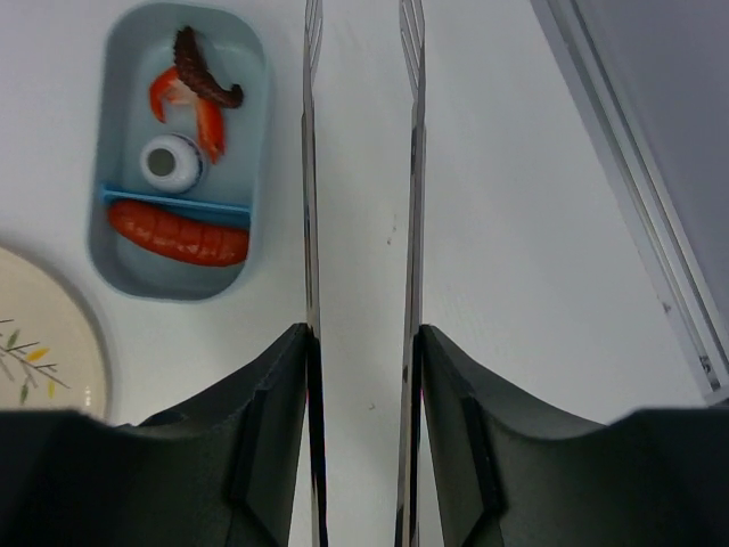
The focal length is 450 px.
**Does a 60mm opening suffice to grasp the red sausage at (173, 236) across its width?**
Yes

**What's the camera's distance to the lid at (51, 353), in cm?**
29.9cm from the camera.

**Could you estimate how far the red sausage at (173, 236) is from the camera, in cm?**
28.4cm, roughly.

